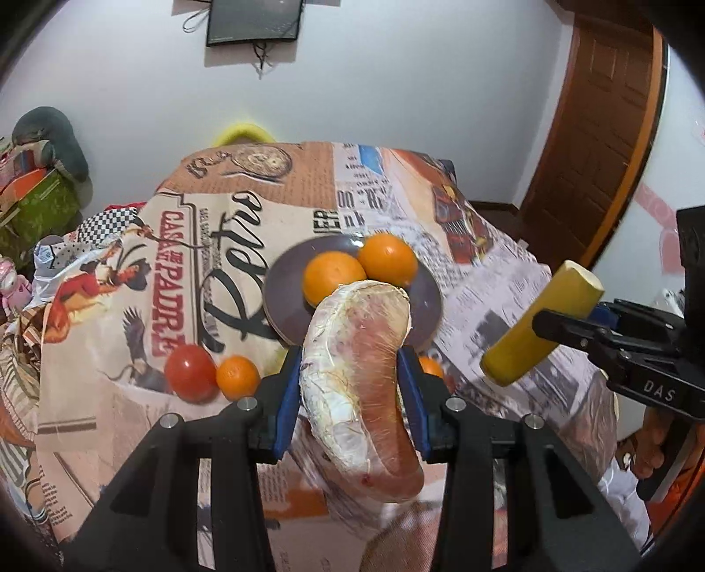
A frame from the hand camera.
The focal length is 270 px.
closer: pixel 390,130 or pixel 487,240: pixel 487,240
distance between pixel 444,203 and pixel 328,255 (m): 0.33
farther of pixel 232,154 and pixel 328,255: pixel 232,154
